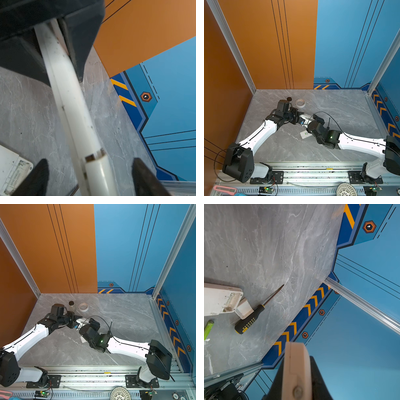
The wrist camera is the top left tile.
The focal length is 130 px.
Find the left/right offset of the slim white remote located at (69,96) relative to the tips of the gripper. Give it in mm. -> left 11 millimeters
